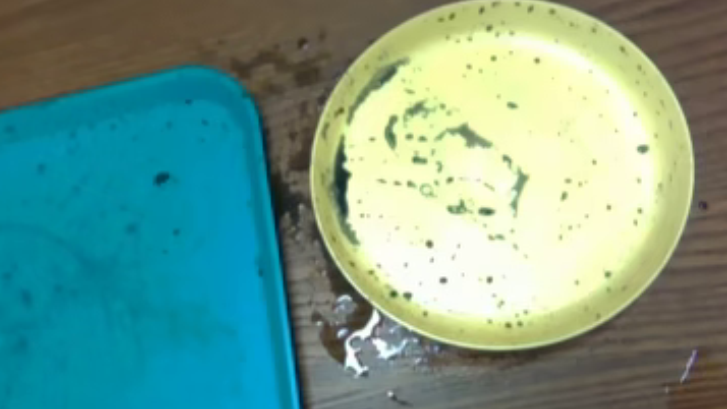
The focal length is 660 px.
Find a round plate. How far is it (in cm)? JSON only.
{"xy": [504, 171], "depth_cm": 34.5}
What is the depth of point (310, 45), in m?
0.396
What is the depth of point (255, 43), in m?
0.405
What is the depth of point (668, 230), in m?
0.314
